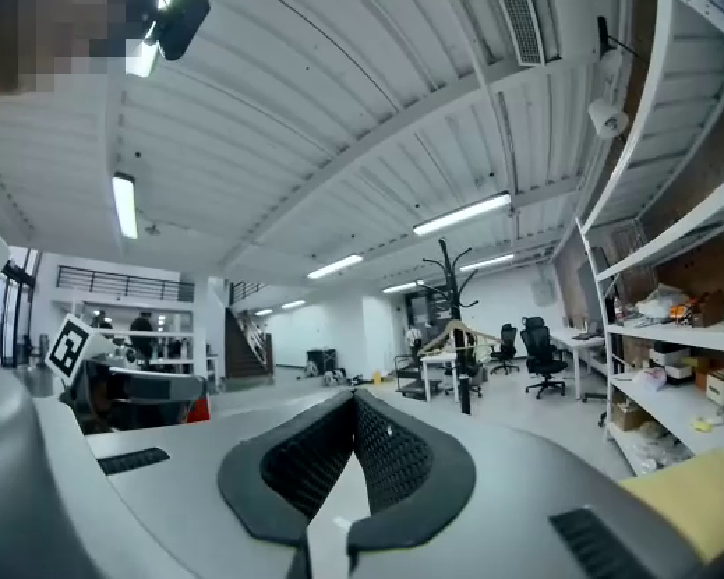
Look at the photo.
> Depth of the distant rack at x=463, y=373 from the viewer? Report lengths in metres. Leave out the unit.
1.030
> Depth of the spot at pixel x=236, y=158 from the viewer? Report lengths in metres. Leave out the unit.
1.612
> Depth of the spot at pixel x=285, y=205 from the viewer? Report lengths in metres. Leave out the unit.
2.314
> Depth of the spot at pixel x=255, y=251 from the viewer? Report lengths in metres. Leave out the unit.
3.547
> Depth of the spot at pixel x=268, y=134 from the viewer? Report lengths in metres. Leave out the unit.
1.458
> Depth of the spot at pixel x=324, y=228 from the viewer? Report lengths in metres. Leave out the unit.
3.124
